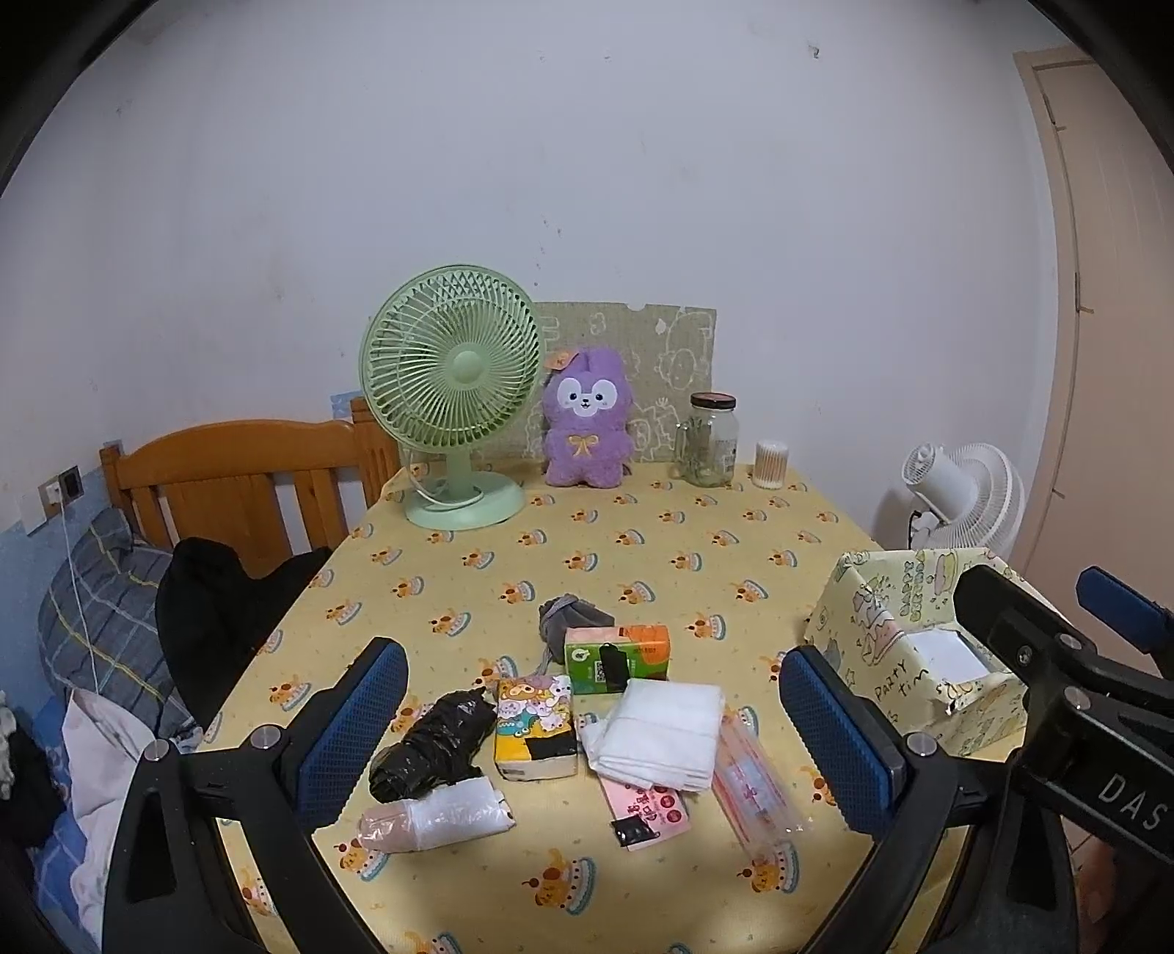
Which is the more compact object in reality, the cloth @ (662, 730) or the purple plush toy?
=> cloth
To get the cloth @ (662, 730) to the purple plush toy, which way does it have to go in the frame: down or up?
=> up
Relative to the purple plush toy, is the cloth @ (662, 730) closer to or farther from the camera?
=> closer
